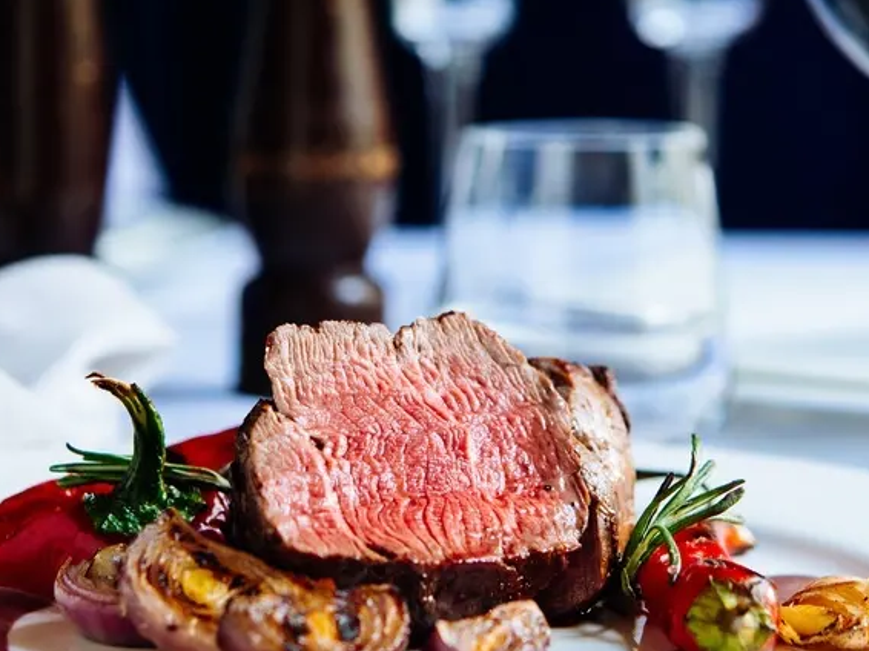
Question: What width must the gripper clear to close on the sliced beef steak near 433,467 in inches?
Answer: About 3.5 inches.

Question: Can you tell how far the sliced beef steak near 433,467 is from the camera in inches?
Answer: About 30.7 inches.

